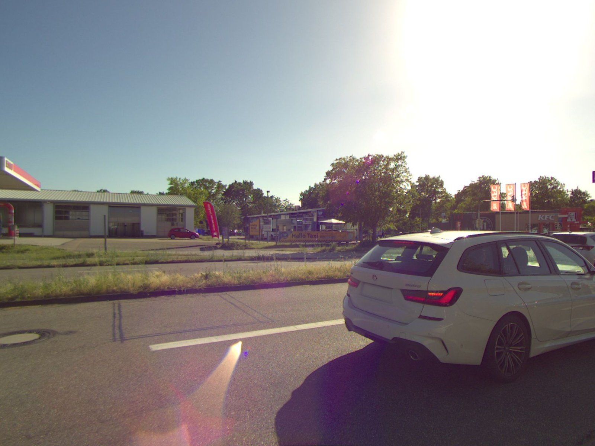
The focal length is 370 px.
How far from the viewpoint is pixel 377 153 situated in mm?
31696

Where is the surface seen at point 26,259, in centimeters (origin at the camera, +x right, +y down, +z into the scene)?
(-1249, 164, 1793)

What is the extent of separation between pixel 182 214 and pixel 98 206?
10.7 meters

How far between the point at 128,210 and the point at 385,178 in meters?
37.8

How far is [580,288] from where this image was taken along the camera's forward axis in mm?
4143

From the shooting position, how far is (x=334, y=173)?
32177 millimetres

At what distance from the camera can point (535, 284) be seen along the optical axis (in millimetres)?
3739

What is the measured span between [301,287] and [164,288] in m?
3.08

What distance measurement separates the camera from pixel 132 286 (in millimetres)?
8071

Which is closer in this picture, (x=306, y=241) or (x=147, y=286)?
(x=147, y=286)

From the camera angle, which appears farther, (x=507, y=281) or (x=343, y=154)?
(x=343, y=154)

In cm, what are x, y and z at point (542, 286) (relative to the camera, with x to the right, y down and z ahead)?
(267, 66, 379)

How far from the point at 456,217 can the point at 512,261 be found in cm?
7850

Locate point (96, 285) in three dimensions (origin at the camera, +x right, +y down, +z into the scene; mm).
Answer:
(-4034, 1214, 7710)

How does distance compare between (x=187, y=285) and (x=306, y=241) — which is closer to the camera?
(x=187, y=285)

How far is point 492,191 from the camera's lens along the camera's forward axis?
55.2 metres

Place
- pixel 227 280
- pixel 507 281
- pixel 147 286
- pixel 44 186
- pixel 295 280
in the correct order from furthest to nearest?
1. pixel 44 186
2. pixel 295 280
3. pixel 227 280
4. pixel 147 286
5. pixel 507 281

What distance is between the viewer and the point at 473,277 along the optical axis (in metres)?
3.43

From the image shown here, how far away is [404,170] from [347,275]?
30.3 meters

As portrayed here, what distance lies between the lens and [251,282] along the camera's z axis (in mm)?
8954

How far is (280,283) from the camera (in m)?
9.34

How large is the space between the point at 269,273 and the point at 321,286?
1488mm

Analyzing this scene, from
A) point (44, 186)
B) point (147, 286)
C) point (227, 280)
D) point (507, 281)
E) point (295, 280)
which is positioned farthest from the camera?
point (44, 186)
